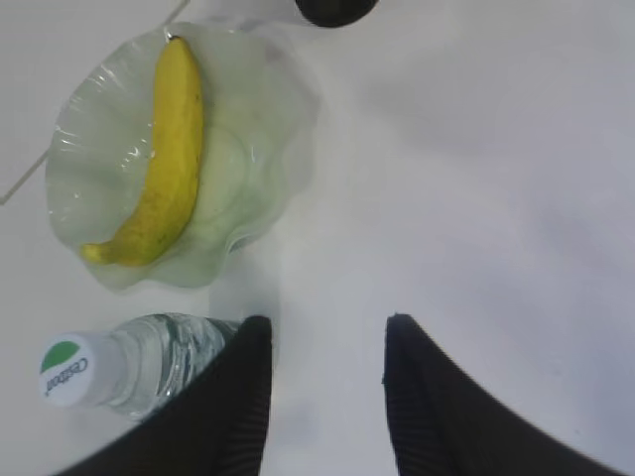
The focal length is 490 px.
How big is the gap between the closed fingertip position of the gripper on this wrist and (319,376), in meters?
0.24

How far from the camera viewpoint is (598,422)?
0.978ft

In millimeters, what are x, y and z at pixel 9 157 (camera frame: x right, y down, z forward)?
(-306, -64, 489)

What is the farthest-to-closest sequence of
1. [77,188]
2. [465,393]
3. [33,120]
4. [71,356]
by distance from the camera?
1. [33,120]
2. [77,188]
3. [71,356]
4. [465,393]

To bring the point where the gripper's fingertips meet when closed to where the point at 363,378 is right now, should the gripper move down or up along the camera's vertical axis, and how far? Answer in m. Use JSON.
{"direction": "down", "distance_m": 0.078}

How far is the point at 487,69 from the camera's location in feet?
1.21

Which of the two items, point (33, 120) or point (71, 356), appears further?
point (33, 120)

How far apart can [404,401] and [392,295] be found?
0.844 feet

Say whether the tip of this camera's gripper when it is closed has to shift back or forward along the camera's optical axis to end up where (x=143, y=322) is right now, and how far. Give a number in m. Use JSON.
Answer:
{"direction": "forward", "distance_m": 0.137}

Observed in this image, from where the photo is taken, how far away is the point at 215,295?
391mm

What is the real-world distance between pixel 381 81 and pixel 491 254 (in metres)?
0.16

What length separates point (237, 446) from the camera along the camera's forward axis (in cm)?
8.3

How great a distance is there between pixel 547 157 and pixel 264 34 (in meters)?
0.26

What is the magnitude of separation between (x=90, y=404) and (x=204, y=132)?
0.27 metres

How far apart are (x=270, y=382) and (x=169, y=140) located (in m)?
0.31

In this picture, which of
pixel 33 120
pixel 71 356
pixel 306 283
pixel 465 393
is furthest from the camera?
pixel 33 120

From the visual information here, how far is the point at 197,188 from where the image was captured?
0.41m

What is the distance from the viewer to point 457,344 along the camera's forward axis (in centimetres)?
33.1

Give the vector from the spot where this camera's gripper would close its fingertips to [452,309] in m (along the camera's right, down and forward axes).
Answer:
(0.091, 0.029, 0.216)

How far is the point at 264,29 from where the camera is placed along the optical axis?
0.44 metres

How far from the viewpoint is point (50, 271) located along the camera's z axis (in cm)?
44.3

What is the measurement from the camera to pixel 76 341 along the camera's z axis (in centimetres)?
20.9

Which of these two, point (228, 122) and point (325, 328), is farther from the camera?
point (228, 122)

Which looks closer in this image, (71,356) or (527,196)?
(71,356)

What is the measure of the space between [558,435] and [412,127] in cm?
23.0

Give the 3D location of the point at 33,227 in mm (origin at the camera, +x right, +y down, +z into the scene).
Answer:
(-265, 5, 459)

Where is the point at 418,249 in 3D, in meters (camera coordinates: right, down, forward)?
(0.073, 0.020, 0.353)
